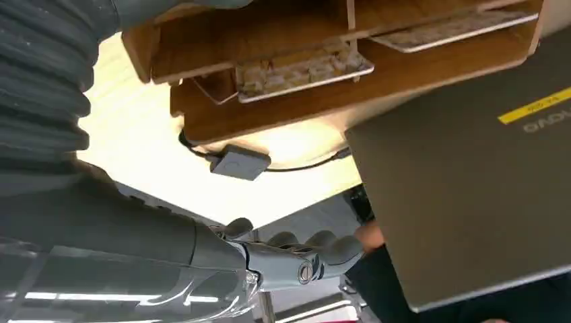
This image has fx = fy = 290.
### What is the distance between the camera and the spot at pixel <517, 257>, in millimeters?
189 mm

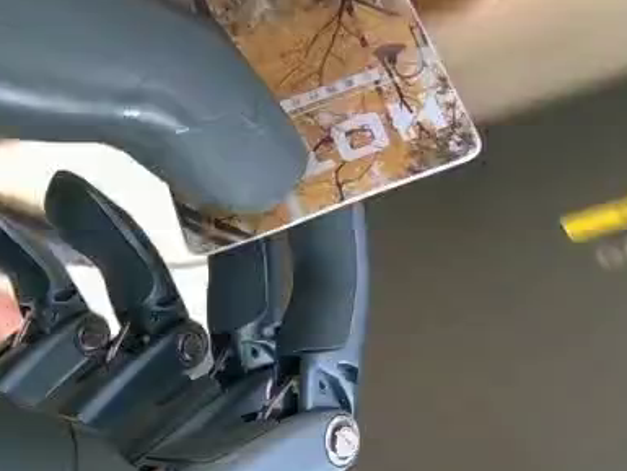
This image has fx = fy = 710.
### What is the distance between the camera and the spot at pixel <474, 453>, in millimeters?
253 mm

